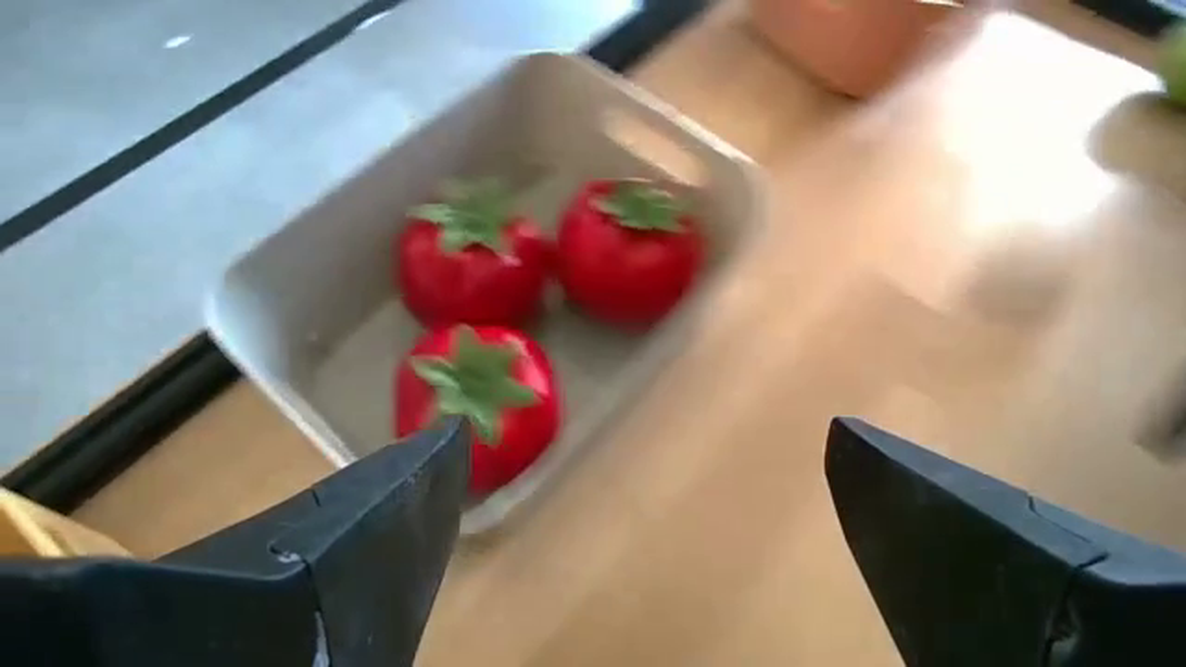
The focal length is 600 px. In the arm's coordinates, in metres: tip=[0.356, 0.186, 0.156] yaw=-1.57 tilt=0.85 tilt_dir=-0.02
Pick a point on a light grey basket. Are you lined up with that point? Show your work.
Light grey basket: pixel (278, 343)
Where the gripper would land if lowered vertically: (613, 573)
Gap right in the picture: about -0.154 m
Gap up in the picture: about 0.094 m
Picture right, in the arm's axes = (cos(yaw), sin(yaw)) = (cos(-1.57), sin(-1.57)) = (0.001, -1.000)
Picture up, in the arm's axes = (-sin(yaw), cos(yaw)) = (1.000, 0.001)
Move = gap right * picture right + gap up * picture up = -0.154 * (0.001, -1.000) + 0.094 * (1.000, 0.001) = (0.094, 0.154) m
Target = tip + move = (0.356, 0.186) + (0.094, 0.154) = (0.450, 0.340) m
Distance to move = sqrt(0.094^2 + 0.154^2) = 0.180 m
Lined up (within 0.02 m)? 0.180 >= 0.02, so no
